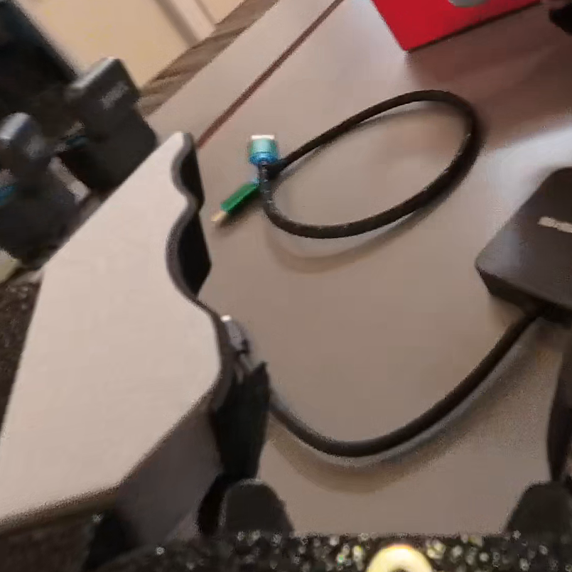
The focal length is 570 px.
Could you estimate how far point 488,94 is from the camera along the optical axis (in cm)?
30.2

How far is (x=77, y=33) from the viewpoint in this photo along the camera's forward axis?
399.5 centimetres

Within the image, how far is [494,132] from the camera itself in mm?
273

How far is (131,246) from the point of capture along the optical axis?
0.327 ft
